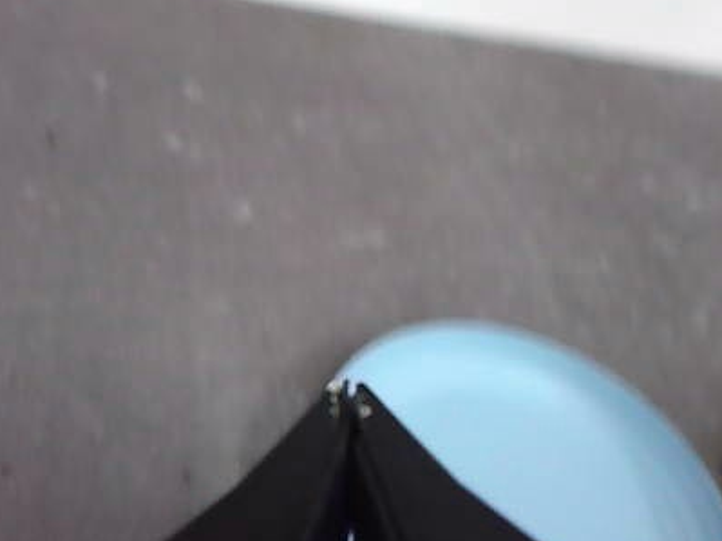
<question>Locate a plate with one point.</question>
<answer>[552, 444]</answer>
